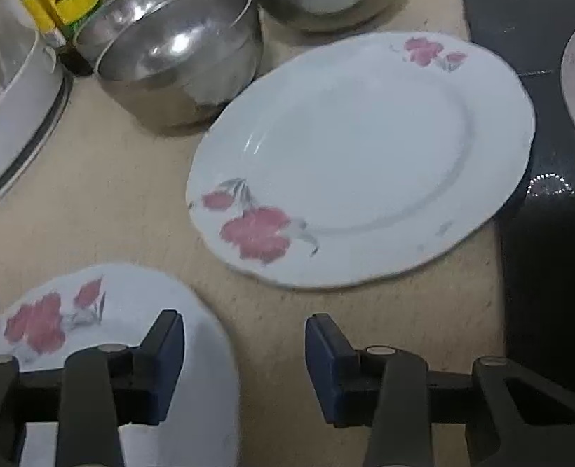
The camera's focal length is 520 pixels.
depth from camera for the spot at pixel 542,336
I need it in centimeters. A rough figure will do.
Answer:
Estimated at 17 cm.
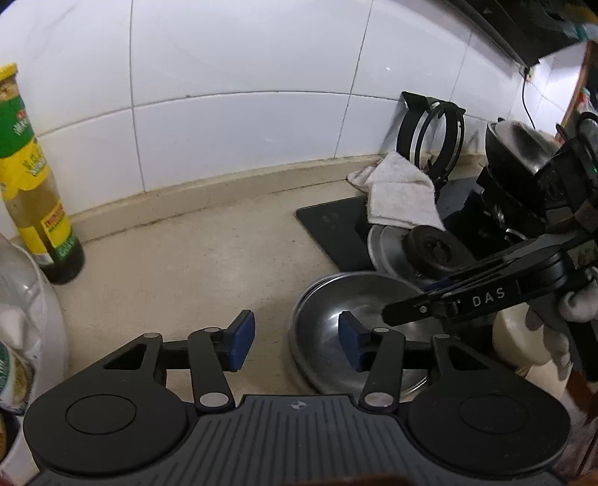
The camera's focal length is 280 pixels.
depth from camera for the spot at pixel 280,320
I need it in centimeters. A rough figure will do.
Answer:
Estimated at 29 cm.
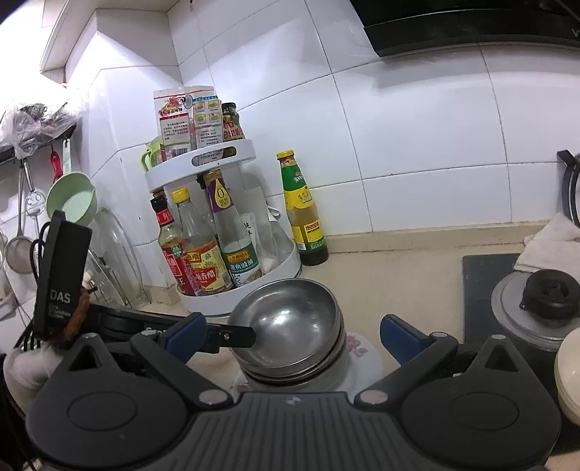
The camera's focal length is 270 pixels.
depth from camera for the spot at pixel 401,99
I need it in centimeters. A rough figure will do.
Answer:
Estimated at 48 cm.
